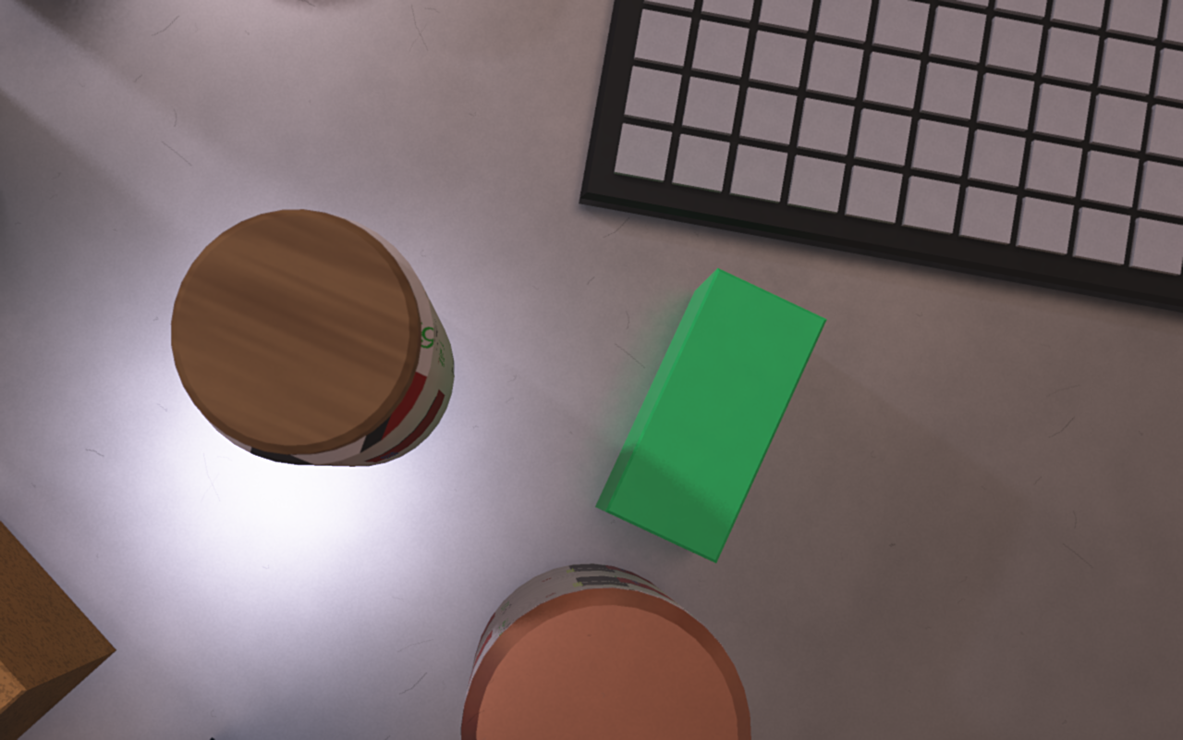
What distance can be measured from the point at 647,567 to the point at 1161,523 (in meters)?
0.17

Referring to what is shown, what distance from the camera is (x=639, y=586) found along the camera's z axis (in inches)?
16.00

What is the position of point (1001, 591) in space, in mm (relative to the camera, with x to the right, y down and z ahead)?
(135, 73, 497)

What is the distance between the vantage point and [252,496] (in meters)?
0.49

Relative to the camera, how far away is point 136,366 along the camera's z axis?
1.601 feet

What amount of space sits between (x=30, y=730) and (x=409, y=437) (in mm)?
167

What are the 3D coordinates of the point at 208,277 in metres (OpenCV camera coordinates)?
(-0.087, -0.021, 0.344)

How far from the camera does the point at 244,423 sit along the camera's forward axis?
342 mm

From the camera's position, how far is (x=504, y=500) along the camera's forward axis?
491 mm

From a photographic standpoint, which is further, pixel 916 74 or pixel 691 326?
pixel 916 74

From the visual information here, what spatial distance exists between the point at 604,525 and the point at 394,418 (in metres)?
0.15

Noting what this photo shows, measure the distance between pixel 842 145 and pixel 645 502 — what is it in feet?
0.46

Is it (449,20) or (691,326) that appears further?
(449,20)

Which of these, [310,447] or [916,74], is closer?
[310,447]

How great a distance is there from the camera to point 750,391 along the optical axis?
438mm

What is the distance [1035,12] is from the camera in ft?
1.62

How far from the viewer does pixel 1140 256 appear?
489mm
